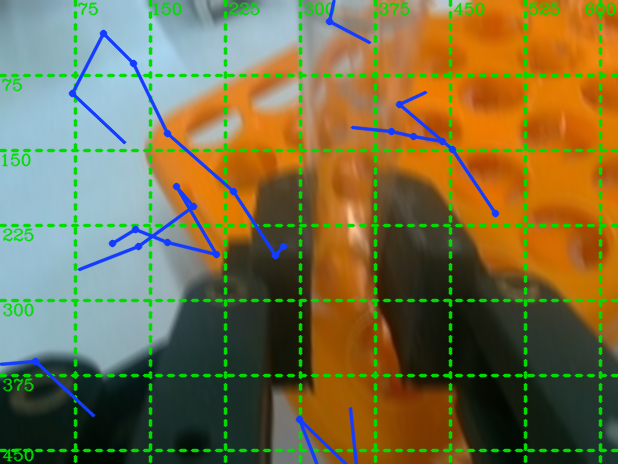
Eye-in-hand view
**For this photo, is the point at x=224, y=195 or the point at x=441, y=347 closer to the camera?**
point at x=441, y=347

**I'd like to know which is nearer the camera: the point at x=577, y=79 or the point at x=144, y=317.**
point at x=577, y=79

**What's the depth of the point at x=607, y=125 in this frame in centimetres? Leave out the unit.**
12.4

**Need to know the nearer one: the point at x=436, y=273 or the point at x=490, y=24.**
point at x=436, y=273

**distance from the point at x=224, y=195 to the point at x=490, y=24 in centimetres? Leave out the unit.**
10.2

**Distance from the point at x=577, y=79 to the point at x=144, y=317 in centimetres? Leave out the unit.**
15.2

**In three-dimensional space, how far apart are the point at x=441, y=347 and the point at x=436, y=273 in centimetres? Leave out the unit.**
1.3

